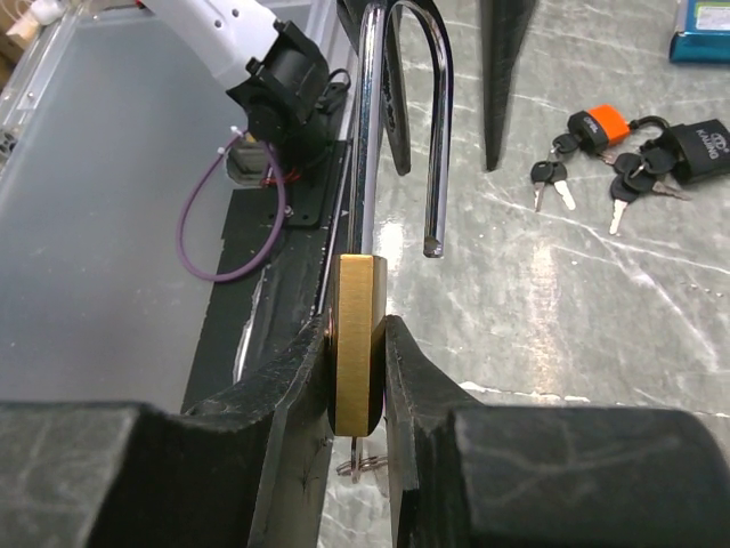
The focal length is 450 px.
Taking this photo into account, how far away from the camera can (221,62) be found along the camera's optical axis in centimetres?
38.1

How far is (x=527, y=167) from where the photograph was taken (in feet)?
1.529

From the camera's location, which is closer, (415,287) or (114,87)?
(415,287)

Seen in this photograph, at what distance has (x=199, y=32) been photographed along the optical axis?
0.365 meters

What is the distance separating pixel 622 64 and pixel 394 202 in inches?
11.67

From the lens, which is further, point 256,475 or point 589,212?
point 589,212

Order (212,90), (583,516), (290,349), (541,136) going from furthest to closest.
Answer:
(212,90) > (541,136) > (290,349) > (583,516)

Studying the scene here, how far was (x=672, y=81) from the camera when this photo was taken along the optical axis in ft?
1.541

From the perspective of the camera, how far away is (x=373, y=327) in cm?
11.4

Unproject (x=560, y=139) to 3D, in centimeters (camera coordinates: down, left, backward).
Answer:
(-13.3, -19.0, -45.2)

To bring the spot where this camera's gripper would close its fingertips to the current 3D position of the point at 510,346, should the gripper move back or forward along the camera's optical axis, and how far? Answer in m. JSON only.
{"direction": "forward", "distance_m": 0.251}

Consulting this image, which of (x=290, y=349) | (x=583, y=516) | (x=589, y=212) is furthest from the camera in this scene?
(x=589, y=212)

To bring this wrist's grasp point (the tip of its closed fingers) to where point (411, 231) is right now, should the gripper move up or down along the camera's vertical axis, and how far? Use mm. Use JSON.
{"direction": "up", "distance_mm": 60}

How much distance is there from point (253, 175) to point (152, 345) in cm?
22.0

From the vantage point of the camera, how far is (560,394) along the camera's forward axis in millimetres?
377

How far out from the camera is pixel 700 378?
0.360 m

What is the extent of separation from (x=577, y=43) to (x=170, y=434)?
608 millimetres

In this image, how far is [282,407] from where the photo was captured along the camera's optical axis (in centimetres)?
7.6

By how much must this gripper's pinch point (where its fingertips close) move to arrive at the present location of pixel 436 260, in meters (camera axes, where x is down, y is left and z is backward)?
(-0.029, -0.068, -0.297)

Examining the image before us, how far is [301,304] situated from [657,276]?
1.093 ft

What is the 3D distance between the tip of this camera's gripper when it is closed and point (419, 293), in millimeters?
292

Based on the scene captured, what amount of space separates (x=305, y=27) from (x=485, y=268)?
42.9 centimetres

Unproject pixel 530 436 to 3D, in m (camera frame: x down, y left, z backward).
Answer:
(0.012, -0.012, -0.033)

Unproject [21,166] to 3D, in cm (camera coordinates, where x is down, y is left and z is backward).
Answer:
(-14.9, 49.7, -62.6)

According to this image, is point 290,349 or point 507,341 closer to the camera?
point 290,349

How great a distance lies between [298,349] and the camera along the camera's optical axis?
0.357ft

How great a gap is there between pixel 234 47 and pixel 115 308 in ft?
1.027
